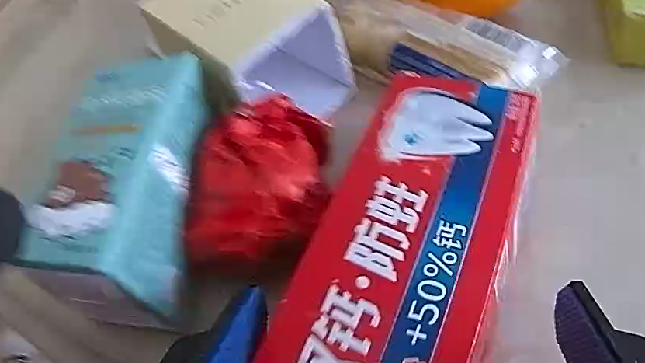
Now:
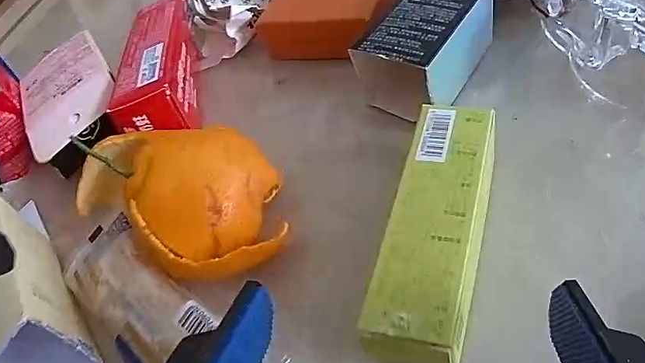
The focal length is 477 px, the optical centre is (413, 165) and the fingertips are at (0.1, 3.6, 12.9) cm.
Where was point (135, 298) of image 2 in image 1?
[408, 19]
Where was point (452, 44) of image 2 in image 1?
out of view
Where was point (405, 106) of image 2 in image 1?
out of view
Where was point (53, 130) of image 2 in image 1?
out of view
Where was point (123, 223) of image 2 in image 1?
out of view
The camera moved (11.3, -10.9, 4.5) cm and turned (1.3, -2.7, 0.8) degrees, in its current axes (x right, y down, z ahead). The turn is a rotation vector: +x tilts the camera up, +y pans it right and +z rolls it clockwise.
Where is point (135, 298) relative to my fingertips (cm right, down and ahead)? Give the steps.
Same point in image 1: (408, 19)
Lens distortion: too large to triangulate
Depth by eye ≈ 15.4 cm
Right of the camera ≈ -10.6 cm
Down from the camera ≈ 5.1 cm
Offset = (right, down, depth) - fingertips = (-10.6, 5.1, 15.4) - (0.1, 3.6, 12.9) = (-10.7, 1.5, 2.5) cm
Between the fingers? no
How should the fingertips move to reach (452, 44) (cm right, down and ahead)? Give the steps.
Same point in image 1: out of view, so can't triangulate
Depth by eye ≈ 20.2 cm
Right of the camera = (x - centre x) * depth / focal length = (452 - 413) * 20.2 / 477 = 1.7 cm
Down from the camera = (y - centre y) * depth / focal length = (44 - 165) * 20.2 / 477 = -5.1 cm
Offset = (right, down, depth) - fingertips = (1.7, -5.1, 20.2) - (0.1, 3.6, 12.9) = (1.6, -8.7, 7.3) cm
Between the fingers? no
